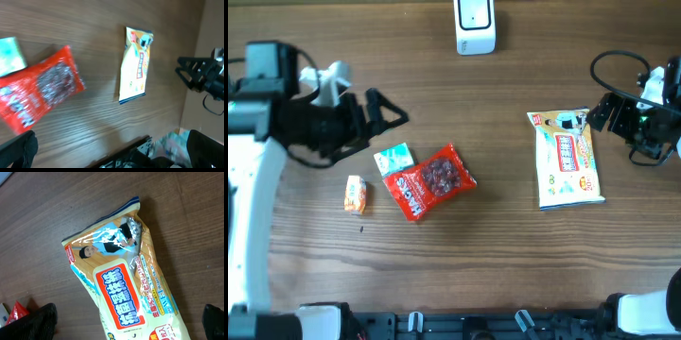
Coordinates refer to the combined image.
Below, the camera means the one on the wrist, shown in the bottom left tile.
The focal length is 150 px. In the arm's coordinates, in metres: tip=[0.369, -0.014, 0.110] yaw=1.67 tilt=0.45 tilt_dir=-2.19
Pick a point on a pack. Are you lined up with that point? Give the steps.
Pack: pixel (127, 279)
Going straight down, the gripper lands at: (157, 274)
Error right in the image ≈ -0.039 m
Error up in the image ≈ -0.010 m
Image right, in the arm's axes = (cos(yaw), sin(yaw)) = (cos(1.67), sin(1.67)) = (-0.099, 0.995)
Image up, in the arm's axes = (-sin(yaw), cos(yaw)) = (-0.995, -0.099)
Move = error right × image right + error up × image up = -0.039 × (-0.099, 0.995) + (-0.010) × (-0.995, -0.099) = (0.014, -0.038) m
Target = tip + move = (0.369, -0.014) + (0.014, -0.038) = (0.383, -0.052) m
Length of the move = √(0.014² + (-0.038)²) = 0.040 m
Lined up (within 0.02 m)? 0.040 ≥ 0.02, so no
